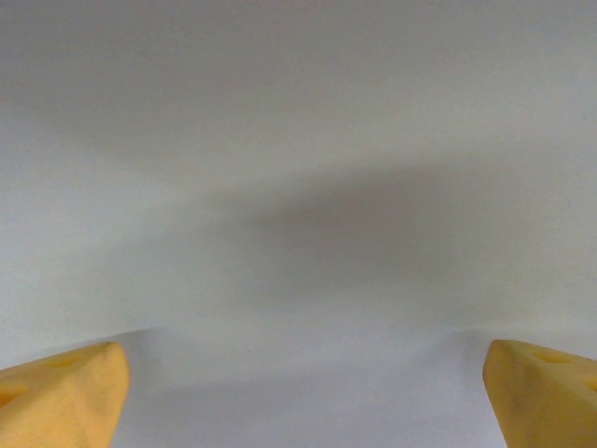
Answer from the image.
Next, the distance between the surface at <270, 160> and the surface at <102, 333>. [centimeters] 7.3 cm
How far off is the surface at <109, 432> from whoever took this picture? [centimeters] 8.7 cm
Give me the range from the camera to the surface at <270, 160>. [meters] 0.087 m
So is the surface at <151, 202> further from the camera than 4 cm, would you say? yes
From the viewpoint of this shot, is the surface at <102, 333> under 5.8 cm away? no
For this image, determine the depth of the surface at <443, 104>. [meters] 0.082 m
